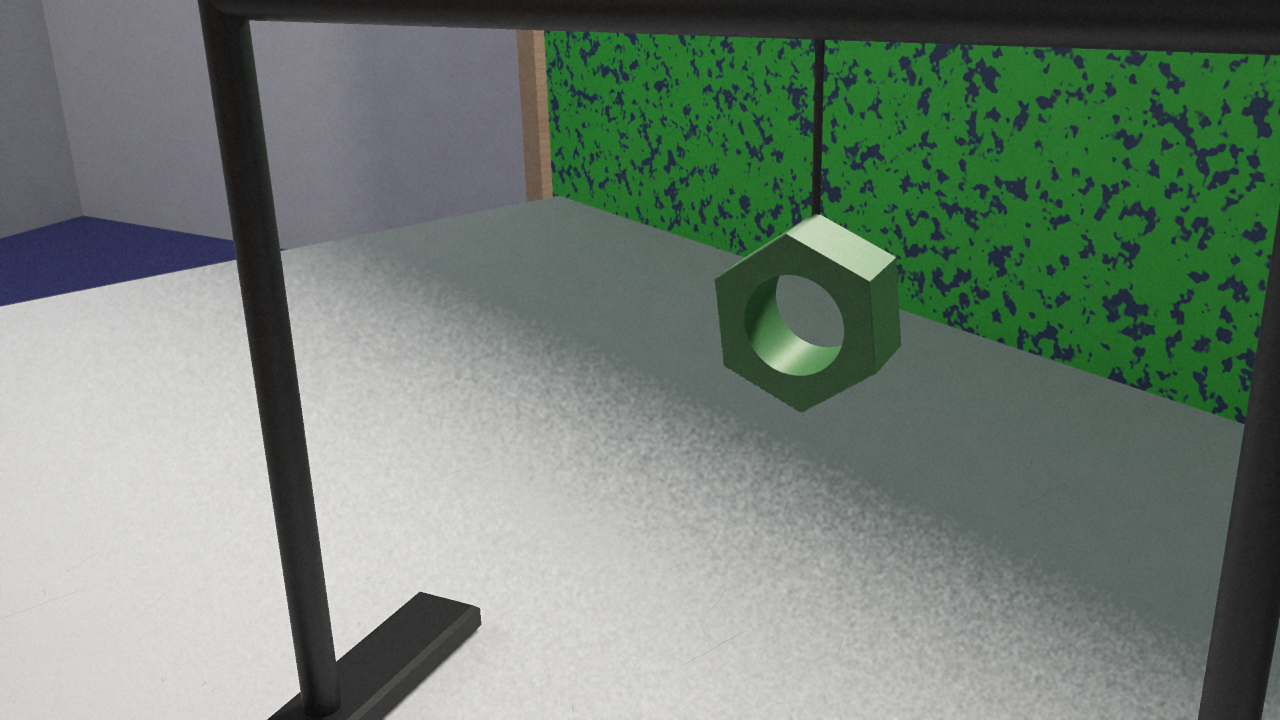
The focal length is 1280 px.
Prompt: What distance separates the spot at pixel x=1195, y=196 from the camera?
Response: 68 cm

Prompt: The nut at x=776, y=346 is how far from the spot at pixel x=278, y=216?
Response: 360 cm

Prompt: ok so the nut at x=776, y=346 and the spot at pixel x=1228, y=393, which one is further away from the camera in this shot
Response: The spot at pixel x=1228, y=393

Prompt: How far away from the viewer does the spot at pixel x=1228, y=30 sit?
Response: 25 cm

Prompt: Find out if the spot at pixel x=13, y=117 is farther than 950 cm from the camera
Response: No

Prompt: Could you estimate how far the spot at pixel x=278, y=216 is from the camera?
Response: 372 cm

Prompt: How far back from the lens is the spot at pixel x=980, y=497?
Response: 61 cm

Prompt: How far back from the lens is the spot at pixel x=190, y=609?
Response: 54 cm

